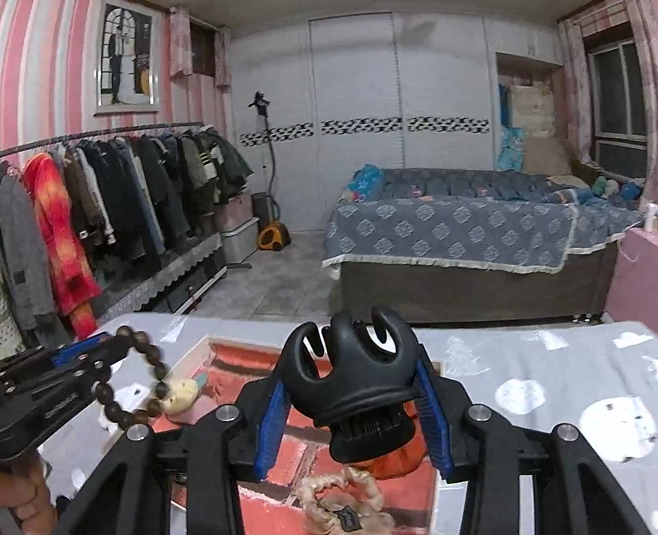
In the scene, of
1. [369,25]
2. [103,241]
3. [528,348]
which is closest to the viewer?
[528,348]

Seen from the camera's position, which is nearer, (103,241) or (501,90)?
(103,241)

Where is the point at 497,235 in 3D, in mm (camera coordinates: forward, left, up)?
(1317, -802, 159)

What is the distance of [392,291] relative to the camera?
1520mm

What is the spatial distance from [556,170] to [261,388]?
377.9 cm

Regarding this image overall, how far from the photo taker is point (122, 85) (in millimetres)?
1646

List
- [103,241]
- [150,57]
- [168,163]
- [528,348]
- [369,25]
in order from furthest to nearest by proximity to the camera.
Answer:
[369,25], [150,57], [168,163], [103,241], [528,348]

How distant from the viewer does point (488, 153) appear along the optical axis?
2.89 metres

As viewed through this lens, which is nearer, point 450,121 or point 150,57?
point 150,57

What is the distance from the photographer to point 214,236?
98.93 inches

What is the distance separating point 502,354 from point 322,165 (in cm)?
325.7

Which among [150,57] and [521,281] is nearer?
[521,281]

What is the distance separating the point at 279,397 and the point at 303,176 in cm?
351.0

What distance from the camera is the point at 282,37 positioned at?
2784 mm

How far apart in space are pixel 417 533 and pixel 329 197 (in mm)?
3443

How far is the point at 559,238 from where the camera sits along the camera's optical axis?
124.0cm

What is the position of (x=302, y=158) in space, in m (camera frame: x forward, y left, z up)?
(3.343, 0.304, 1.230)

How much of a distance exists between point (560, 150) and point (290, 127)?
309.3 cm

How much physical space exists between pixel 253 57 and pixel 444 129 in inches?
91.91

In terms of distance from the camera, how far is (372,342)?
4.06 inches

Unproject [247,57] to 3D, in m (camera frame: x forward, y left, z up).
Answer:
(2.933, 0.988, 2.455)

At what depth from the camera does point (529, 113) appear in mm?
2639

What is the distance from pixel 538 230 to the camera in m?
1.26
